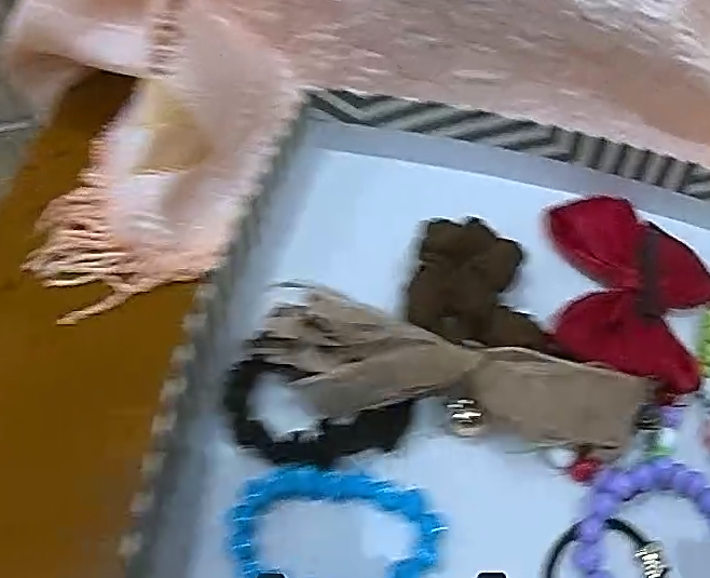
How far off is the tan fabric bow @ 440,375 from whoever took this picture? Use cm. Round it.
roughly 21 centimetres
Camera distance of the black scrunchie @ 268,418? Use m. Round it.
roughly 0.23 metres
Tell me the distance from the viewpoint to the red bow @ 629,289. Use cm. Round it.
roughly 26 centimetres
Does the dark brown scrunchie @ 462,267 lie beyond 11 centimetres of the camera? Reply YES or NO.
YES
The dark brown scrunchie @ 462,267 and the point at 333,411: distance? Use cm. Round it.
roughly 8 centimetres
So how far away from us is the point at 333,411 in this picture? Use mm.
roughly 217 millimetres
